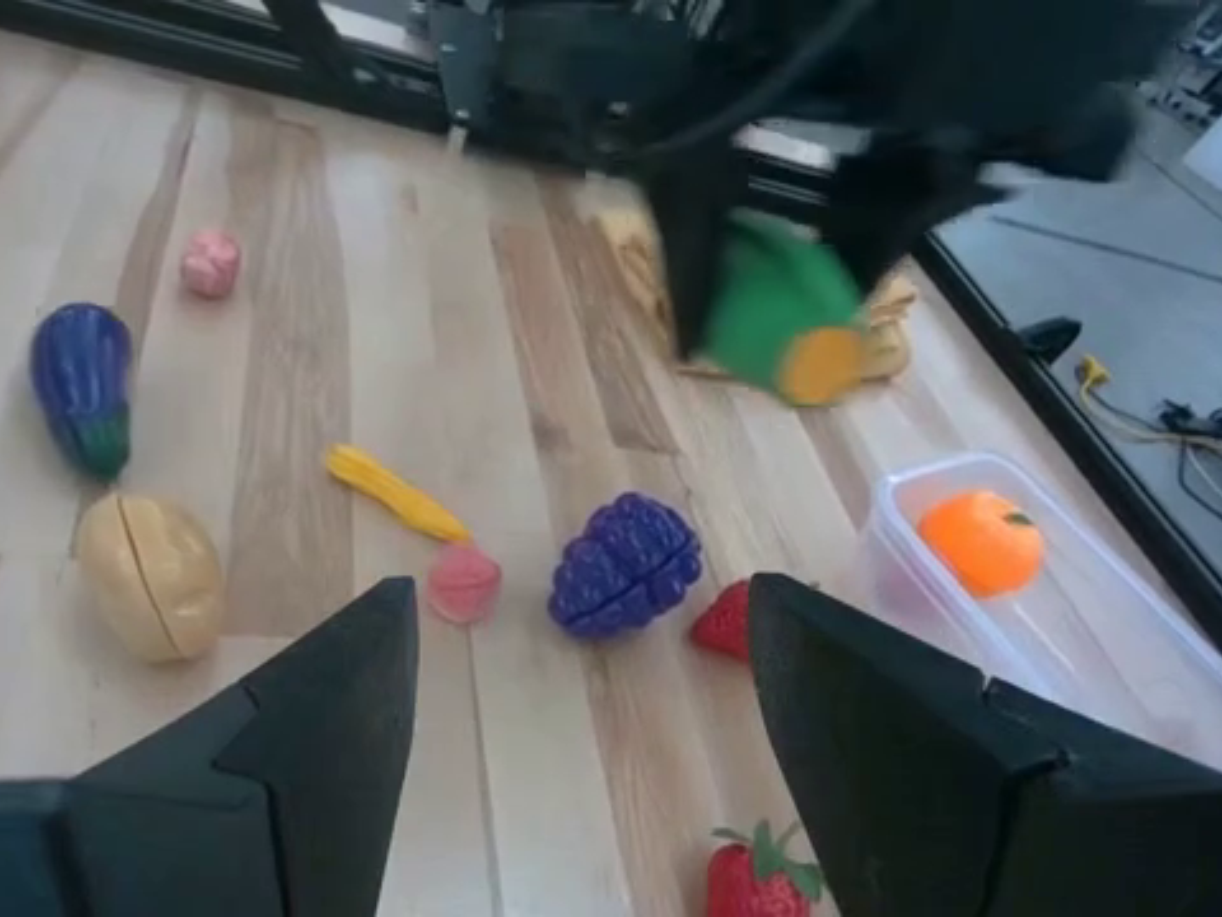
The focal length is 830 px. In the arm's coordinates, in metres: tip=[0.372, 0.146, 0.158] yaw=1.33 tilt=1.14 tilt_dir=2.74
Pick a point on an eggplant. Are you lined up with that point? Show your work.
Eggplant: pixel (80, 383)
Where the gripper would land if lowered vertically: below the image
Gap right in the image ≈ -0.123 m
Gap up in the image ≈ 0.167 m
Image right, in the arm's axes = (cos(yaw), sin(yaw)) = (cos(1.33), sin(1.33)) = (0.238, 0.971)
Image up, in the arm's axes = (-sin(yaw), cos(yaw)) = (-0.971, 0.238)
Move = gap right × image right + gap up × image up = -0.123 × (0.238, 0.971) + 0.167 × (-0.971, 0.238) = (-0.191, -0.080) m
Goal = tip + move = (0.372, 0.146) + (-0.191, -0.080) = (0.181, 0.066) m
Distance to move = √((-0.191)² + (-0.080)²) = 0.207 m
Lined up (within 0.02 m)? 0.207 ≥ 0.02, so no
